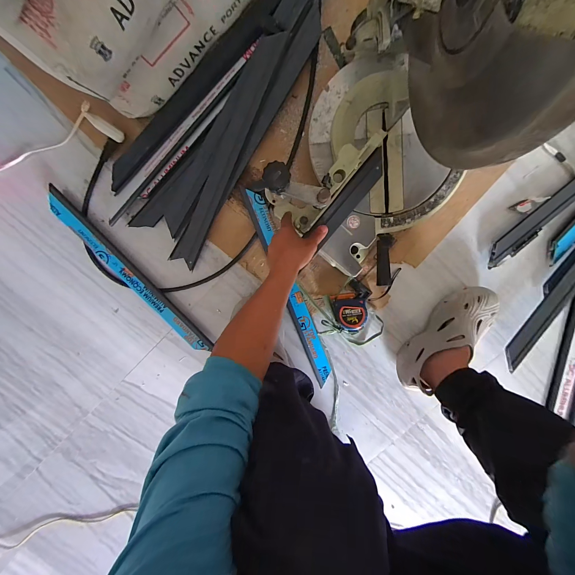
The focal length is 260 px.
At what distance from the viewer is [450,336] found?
551mm

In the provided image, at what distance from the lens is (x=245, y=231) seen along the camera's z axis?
584mm

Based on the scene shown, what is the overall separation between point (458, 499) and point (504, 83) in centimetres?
94.0

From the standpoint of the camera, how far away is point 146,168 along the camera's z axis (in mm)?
539

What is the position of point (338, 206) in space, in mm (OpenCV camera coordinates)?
(96, -152, 491)

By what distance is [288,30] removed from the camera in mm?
470

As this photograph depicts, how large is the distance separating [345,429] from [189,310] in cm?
49.2

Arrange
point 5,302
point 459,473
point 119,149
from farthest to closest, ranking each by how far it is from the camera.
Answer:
point 459,473 → point 5,302 → point 119,149

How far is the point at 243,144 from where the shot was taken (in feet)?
1.714

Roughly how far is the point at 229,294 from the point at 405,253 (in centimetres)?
41.1

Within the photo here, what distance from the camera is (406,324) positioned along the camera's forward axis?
24.82 inches

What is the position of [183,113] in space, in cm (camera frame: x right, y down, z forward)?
(-21.6, -36.0, 54.2)

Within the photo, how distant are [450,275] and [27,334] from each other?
3.369 ft

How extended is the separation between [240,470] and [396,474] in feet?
2.134

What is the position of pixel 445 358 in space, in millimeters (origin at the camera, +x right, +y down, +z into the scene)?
(331, 148, 549)

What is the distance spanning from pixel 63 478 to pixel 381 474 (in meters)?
0.865

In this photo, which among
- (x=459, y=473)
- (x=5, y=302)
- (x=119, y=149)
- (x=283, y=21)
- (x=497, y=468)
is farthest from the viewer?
(x=459, y=473)

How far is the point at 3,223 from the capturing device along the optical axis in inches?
23.50

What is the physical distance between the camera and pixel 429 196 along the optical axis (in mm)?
502

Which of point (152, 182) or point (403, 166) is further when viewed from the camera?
point (152, 182)

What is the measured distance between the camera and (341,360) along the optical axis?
25.22 inches

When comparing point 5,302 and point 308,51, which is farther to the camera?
point 5,302

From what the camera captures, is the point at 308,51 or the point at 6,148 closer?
the point at 308,51
